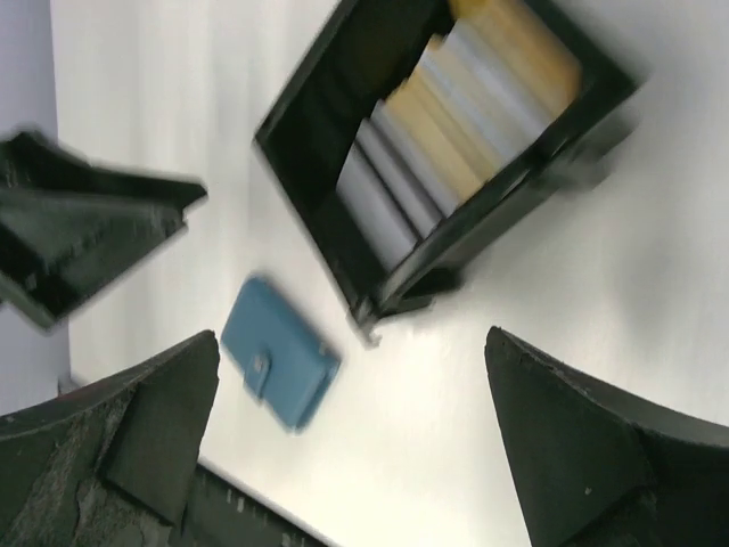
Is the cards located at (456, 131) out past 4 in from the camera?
yes
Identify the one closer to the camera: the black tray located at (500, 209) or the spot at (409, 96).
the black tray located at (500, 209)
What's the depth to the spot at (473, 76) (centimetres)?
approx. 21.3 cm
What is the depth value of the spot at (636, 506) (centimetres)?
approx. 7.0 cm
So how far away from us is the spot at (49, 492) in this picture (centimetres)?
approx. 6.6 cm
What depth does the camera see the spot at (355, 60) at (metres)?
approx. 0.239 m
